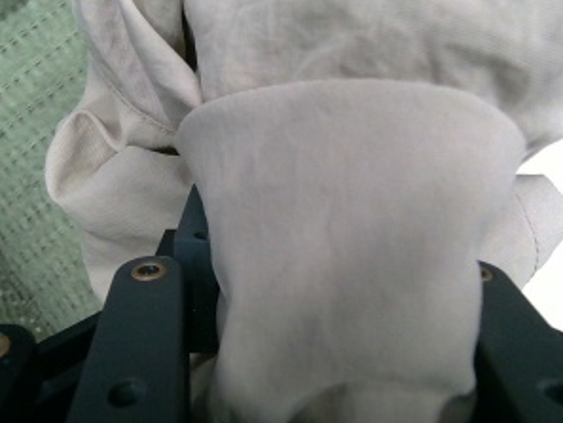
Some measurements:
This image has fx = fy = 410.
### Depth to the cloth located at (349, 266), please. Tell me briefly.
Approximately 66 millimetres.

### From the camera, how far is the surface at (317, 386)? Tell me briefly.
Maybe 62 millimetres.

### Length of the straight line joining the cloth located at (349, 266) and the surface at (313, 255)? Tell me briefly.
Somewhere around 6 millimetres.

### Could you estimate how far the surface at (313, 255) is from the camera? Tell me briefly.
It's 67 millimetres away.

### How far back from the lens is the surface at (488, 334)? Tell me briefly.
It's about 66 millimetres away.

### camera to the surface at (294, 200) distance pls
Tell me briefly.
Estimated at 70 millimetres.

